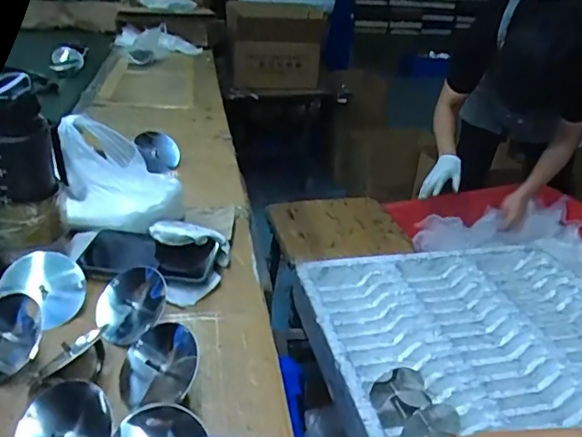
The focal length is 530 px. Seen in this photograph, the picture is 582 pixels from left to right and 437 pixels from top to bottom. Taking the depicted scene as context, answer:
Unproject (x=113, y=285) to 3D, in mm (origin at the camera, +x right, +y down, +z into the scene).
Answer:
(-189, 72, 563)

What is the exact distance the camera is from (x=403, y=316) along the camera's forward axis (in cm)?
90.4

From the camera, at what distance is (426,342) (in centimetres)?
84.2

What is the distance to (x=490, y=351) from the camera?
2.849ft

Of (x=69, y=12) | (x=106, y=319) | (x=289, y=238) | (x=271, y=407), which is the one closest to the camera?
(x=271, y=407)

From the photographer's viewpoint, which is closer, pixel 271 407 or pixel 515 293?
pixel 271 407

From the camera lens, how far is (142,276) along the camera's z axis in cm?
57.0

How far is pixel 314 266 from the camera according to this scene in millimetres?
1009

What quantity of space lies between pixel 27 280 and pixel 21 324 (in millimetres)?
44

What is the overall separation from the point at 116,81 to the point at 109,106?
281 mm

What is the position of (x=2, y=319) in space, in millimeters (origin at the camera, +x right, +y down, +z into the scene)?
(-282, 99, 517)

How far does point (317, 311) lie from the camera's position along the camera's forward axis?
896mm

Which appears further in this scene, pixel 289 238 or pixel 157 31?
pixel 157 31

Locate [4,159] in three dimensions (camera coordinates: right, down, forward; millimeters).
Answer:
(-306, -63, 565)

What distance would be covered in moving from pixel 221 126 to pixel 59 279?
2.246 feet

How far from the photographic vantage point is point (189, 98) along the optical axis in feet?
4.58

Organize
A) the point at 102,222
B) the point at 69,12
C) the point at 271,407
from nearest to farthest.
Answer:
the point at 271,407 < the point at 102,222 < the point at 69,12

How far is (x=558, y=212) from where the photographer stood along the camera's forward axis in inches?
59.61

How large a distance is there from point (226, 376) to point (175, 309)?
115 mm

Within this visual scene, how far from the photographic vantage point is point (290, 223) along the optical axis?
119.4 centimetres

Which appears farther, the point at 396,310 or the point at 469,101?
the point at 469,101

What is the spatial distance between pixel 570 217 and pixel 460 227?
312 millimetres

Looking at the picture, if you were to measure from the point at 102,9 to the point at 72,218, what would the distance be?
169.8cm
